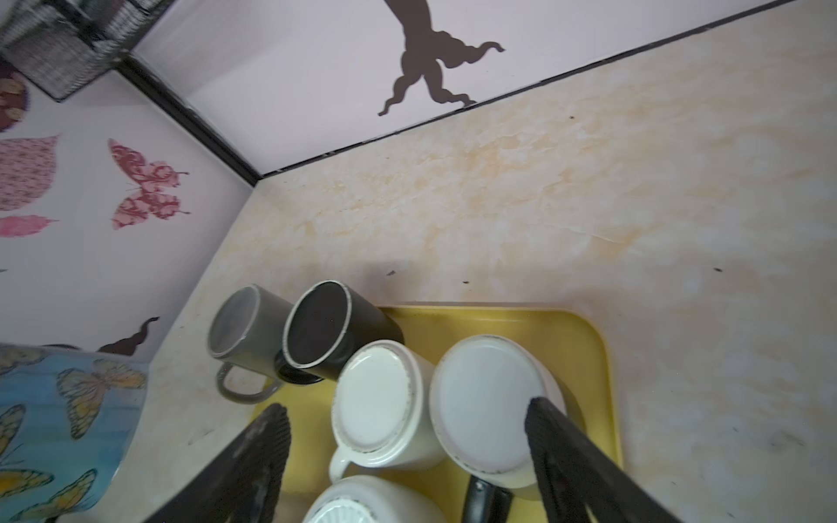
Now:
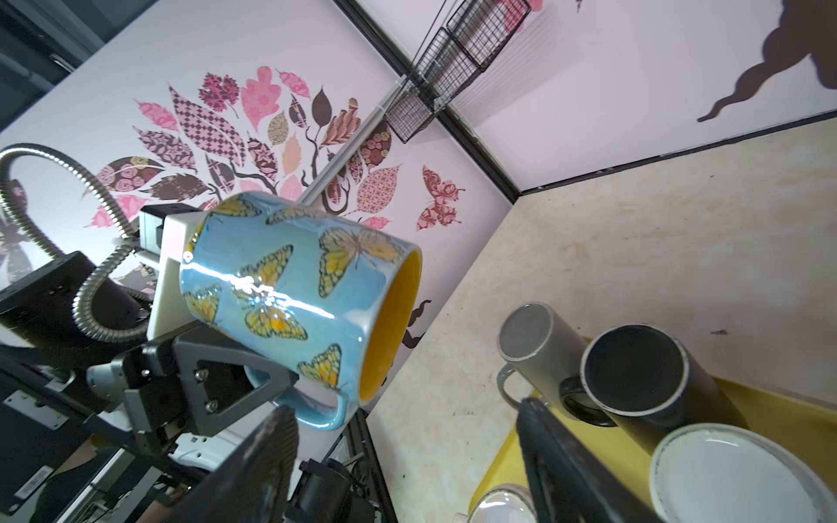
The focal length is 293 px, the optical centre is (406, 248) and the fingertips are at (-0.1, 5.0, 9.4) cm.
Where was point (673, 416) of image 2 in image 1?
[346, 351]
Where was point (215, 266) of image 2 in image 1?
out of view
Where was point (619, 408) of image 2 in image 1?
[309, 361]
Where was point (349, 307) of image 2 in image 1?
out of view
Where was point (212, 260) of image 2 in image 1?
out of view
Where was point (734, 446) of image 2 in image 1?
[373, 356]
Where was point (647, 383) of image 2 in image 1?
[328, 330]
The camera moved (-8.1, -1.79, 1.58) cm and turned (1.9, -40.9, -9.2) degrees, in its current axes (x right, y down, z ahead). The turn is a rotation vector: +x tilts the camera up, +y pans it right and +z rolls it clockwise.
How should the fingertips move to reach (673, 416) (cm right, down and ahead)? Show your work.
Same point in image 1: (346, 351)
Lens distortion: small
Without the rotation = (346, 351) rotated by (-1.9, 40.9, 9.2) degrees = (550, 380)
Disparity in x = 550 - 673 = -123 px
Pixels from centre = 550 - 406 = 144 px
Depth = (focal length × move right - pixels from centre × move ahead) / disparity = (293 × (-8.1) - 144 × 1.58) / (-123) = (-2373.3 - 227.52) / (-123) = -2600.82 / (-123) = 21.1 cm
Right of the camera ≈ 19.3 cm
Down from the camera ≈ 11.4 cm
Offset = (right, down, depth) - fingertips = (19.3, 11.4, 21.1) - (-0.1, 5.0, 9.4) = (19.4, 6.4, 11.7) cm
Between the fingers? no
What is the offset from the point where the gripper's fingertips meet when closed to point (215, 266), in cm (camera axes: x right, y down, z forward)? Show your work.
Same point in image 1: out of view, so can't triangulate
Depth ≈ 14.6 cm
Right of the camera = (x - centre x) × depth / focal length = (215 - 406) × 14.6 / 293 = -9.5 cm
Down from the camera = (y - centre y) × depth / focal length = (266 - 248) × 14.6 / 293 = 0.9 cm
Offset = (right, down, depth) - fingertips = (-9.5, 0.9, 14.6) - (-0.1, 5.0, 9.4) = (-9.4, -4.1, 5.2) cm
Between the fingers? no
